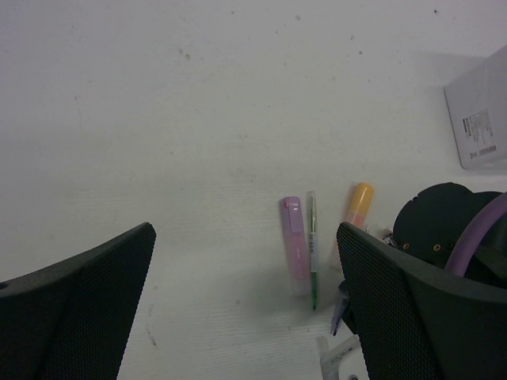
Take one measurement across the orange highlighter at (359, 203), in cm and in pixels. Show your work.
Physical size: about 2.5 cm
Edge pixels: (351, 201), (369, 207)
Apparent size = sqrt((369 - 351)^2 + (207 - 201)^2) = 19 px
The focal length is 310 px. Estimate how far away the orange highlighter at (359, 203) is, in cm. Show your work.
Depth = focal length * physical size / apparent size = 310 * 2.5 / 19 = 40.8 cm
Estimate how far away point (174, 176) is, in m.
0.36
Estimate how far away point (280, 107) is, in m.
0.41
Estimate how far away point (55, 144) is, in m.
0.34
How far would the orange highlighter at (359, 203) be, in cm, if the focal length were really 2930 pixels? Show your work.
Depth = focal length * physical size / apparent size = 2930 * 2.5 / 19 = 385.5 cm
